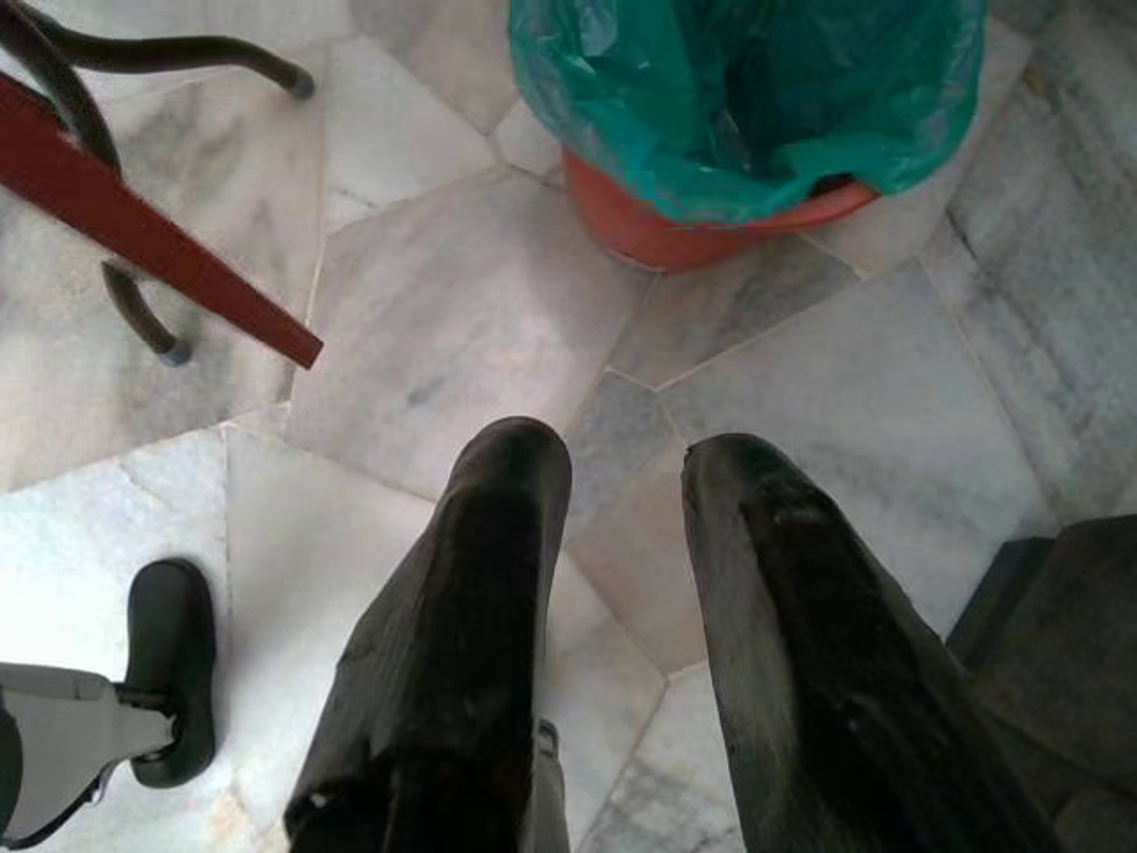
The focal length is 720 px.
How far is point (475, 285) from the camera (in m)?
0.662
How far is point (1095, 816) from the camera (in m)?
0.426
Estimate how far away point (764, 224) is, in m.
0.410
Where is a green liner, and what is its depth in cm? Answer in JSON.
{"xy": [747, 91], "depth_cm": 62.1}
